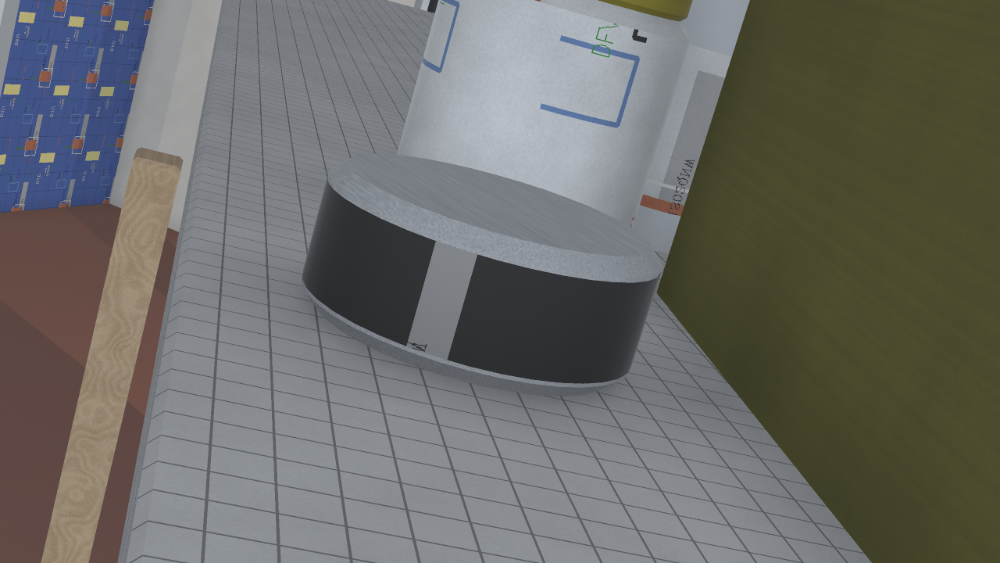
The point at (521, 550) closer than 10 cm to the lens? Yes or no?
Answer: no
How long would a straight line from the can seen at (479, 275) to the point at (484, 15) be in centimetres? A rough figure will do. Number only.
Answer: 16
Measure how far the point at (365, 438) and the point at (152, 500) are from each other. Answer in centimetres. A rough figure will do. Number only.
Answer: 6
i need the depth for the can seen at (479, 275)
Answer in centimetres. A rough figure will do. Number only.
Answer: 32
distance camera the point at (152, 500)
Answer in centimetres. A rough figure will do. Number only.
Answer: 23
How far does the point at (258, 398) lie from the point of view of this shot in centimetres? A rough figure will do. Number only.
Answer: 29
what is distance of the point at (308, 220) to the camera
Answer in centimetres. A rough figure will do. Number only.
Answer: 44
